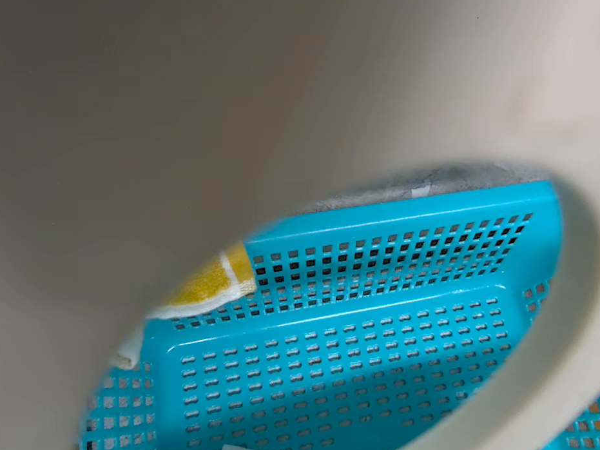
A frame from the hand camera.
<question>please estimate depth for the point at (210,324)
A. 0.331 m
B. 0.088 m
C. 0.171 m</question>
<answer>A.</answer>
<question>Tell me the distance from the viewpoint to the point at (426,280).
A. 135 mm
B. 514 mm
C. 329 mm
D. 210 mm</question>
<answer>C.</answer>
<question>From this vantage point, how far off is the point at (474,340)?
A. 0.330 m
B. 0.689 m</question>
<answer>A.</answer>
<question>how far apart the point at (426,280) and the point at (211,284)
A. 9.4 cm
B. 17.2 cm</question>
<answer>B.</answer>
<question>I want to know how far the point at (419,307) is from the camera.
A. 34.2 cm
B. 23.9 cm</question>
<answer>A.</answer>
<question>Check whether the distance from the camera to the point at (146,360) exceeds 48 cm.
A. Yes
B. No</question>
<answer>B.</answer>
